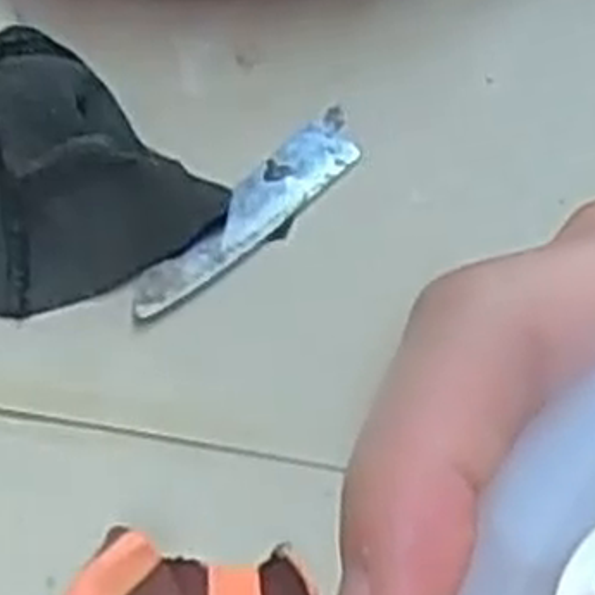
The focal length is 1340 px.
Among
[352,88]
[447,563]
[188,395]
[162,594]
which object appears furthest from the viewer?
[352,88]

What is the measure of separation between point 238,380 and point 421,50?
0.149 m

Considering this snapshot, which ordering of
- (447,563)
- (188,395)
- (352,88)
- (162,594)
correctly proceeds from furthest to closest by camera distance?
1. (352,88)
2. (188,395)
3. (162,594)
4. (447,563)

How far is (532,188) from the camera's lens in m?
0.416

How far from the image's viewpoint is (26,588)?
337 millimetres

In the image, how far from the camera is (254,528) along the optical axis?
0.341 metres

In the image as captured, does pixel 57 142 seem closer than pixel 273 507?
No

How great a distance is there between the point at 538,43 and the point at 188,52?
0.398ft

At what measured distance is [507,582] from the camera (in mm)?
147

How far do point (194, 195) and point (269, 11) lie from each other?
0.107 metres

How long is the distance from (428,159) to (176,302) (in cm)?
9.6

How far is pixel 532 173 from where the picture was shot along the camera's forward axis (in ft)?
1.376

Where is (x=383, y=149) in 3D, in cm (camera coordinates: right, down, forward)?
(2.8, -4.7, 42.6)

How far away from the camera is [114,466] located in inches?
13.96

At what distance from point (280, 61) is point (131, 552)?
0.196 m

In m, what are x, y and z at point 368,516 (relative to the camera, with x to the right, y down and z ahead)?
(0.008, 0.024, 0.146)

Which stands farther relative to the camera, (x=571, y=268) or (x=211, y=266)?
(x=211, y=266)

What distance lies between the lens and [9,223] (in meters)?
0.389

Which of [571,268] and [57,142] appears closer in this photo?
[571,268]

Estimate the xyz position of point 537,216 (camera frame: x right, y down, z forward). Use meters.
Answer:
(0.075, -0.025, 0.412)

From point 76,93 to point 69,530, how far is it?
0.123 meters

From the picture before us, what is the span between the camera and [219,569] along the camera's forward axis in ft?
1.107

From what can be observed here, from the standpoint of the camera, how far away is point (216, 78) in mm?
450
